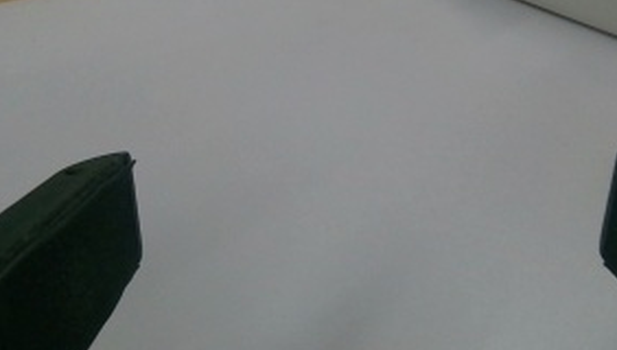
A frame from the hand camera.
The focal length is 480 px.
**Does pixel (307,149) appear closer to the camera than pixel (574,270) in this picture? (Y/N)**
N.

**What's the 3D distance pixel (602,167) to pixel (574,270)? Use cm. Reply in plain English.**
A string stretched from pixel (602,167) to pixel (574,270) would measure 7.7 centimeters.

**Work out how far pixel (156,292) is from the camera's viewpoint. Use cm. Reply in plain English.**
The z-distance from the camera to pixel (156,292) is 18.2 centimeters.

**Report the depth value at pixel (434,270). Use cm. Reply in plain English.**
The distance between the lens and pixel (434,270) is 19.3 centimeters.

**I want to know how far pixel (602,167) is from the camera. Use cm. Reply in plain English.**
The distance from the camera to pixel (602,167) is 24.3 centimeters.

